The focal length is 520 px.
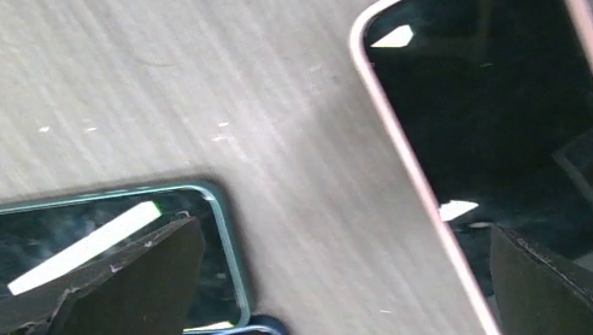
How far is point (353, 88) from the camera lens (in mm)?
200

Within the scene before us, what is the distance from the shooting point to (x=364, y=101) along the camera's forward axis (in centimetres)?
20.1

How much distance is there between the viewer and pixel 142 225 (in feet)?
0.78

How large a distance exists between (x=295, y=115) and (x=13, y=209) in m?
0.14

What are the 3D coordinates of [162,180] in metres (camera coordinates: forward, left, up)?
(0.237, 0.058, -0.006)

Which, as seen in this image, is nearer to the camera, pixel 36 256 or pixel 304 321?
pixel 304 321

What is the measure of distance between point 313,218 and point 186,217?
0.179 ft

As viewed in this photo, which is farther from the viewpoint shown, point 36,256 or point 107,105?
point 36,256

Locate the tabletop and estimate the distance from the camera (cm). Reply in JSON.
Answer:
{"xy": [239, 41], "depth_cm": 20.7}

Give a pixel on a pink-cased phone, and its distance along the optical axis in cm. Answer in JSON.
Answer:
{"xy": [515, 113], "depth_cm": 18.1}

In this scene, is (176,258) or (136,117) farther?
(136,117)

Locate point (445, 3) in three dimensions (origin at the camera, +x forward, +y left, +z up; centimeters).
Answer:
(17.6, -5.1, 5.7)

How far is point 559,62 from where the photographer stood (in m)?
0.17

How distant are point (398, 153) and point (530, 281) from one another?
9.8 centimetres

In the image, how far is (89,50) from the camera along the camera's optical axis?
0.742 ft

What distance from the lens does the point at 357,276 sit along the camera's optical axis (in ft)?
0.74

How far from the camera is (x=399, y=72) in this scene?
18.7cm

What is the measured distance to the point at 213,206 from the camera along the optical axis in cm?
22.3

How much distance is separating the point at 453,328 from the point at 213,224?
113 millimetres
